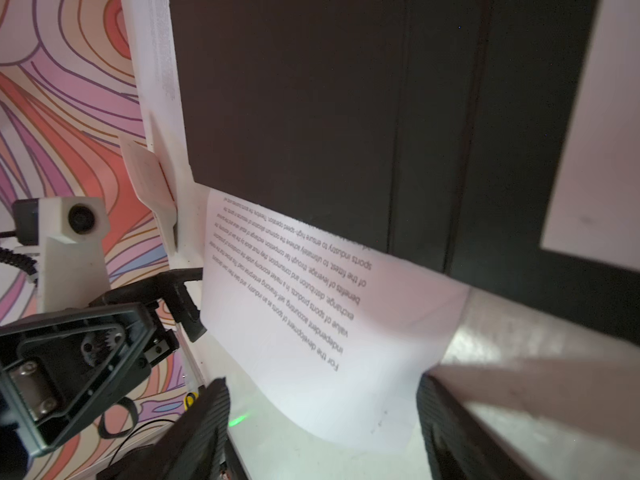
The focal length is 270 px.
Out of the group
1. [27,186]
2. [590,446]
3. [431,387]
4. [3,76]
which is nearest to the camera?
[590,446]

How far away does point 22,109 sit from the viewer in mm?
413

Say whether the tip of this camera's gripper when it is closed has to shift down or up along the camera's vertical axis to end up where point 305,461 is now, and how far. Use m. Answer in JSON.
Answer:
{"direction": "down", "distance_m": 0.097}

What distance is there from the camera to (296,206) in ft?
0.438

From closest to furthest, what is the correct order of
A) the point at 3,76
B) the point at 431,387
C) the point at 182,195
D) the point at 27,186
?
1. the point at 431,387
2. the point at 182,195
3. the point at 3,76
4. the point at 27,186

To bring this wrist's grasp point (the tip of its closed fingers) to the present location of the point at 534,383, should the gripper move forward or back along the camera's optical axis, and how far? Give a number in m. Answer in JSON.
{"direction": "back", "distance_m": 0.027}

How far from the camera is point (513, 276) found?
0.215 feet

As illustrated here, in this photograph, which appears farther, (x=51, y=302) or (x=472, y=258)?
(x=51, y=302)

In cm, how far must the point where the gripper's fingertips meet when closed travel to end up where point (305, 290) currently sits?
5.5

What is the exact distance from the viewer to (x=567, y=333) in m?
0.061

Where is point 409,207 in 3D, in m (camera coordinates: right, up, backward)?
(0.028, 0.010, -0.084)

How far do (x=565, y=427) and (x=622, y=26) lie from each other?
7.8cm

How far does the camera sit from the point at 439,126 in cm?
7.1

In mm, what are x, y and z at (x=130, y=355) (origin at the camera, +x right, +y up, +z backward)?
(-98, -56, -140)

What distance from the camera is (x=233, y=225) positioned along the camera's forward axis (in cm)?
20.2

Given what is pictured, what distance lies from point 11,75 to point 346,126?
23.14 inches

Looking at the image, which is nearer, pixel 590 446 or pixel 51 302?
pixel 590 446

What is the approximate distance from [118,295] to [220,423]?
0.572ft

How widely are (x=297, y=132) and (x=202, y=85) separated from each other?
0.124 metres

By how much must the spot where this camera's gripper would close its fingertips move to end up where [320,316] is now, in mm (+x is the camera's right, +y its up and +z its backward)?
(1, 15, -40)

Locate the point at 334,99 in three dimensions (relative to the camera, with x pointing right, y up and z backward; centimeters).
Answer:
(0.5, 4.8, -9.9)

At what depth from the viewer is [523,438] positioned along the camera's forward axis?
0.073 metres

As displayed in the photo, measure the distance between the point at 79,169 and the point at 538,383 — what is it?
2.107 ft

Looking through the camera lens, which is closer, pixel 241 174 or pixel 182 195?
pixel 241 174

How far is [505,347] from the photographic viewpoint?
0.236 ft

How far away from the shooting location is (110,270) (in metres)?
0.537

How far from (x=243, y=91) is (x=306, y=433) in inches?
8.02
